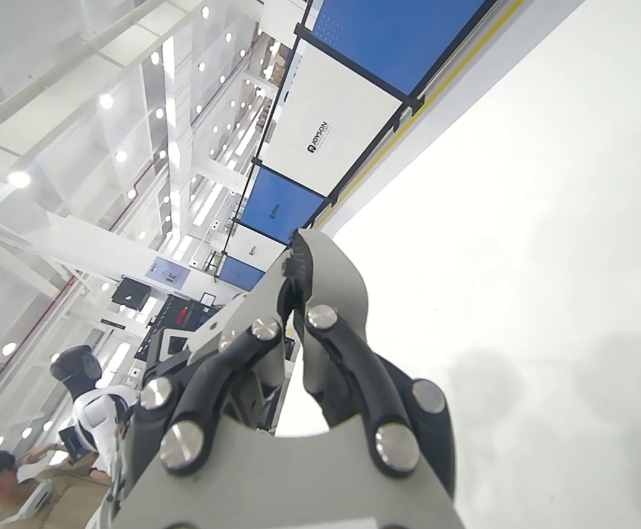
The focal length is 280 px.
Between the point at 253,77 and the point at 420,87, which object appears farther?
the point at 253,77

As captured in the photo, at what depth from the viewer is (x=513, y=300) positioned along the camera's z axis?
0.770 ft

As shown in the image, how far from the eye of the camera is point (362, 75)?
1835 millimetres

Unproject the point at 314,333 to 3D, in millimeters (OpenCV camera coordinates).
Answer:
(-2, 21, 87)

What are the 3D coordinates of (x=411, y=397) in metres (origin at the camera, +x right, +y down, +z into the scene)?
(0.023, 0.034, 0.073)

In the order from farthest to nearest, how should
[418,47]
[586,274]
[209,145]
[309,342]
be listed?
[209,145] → [418,47] → [586,274] → [309,342]

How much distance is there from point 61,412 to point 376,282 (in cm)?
689.6

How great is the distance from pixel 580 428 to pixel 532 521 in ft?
0.20

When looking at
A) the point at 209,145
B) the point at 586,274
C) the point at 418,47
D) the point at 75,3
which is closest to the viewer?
the point at 586,274

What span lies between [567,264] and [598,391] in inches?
3.39

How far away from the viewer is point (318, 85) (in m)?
1.93

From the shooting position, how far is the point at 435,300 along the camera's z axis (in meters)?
0.31

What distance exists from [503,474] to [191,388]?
0.23 meters

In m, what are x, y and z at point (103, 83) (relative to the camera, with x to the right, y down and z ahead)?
(-2.521, -2.109, 3.010)

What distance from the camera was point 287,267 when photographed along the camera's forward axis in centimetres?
11.6

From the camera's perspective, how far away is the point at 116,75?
10.148 feet

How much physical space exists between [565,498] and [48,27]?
4.71m

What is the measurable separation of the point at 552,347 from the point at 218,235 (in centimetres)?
593.0

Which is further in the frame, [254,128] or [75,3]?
[254,128]

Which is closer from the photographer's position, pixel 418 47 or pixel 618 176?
pixel 618 176

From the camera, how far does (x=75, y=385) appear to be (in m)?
1.16

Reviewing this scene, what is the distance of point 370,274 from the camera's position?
0.47 m

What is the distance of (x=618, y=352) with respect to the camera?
16.7cm
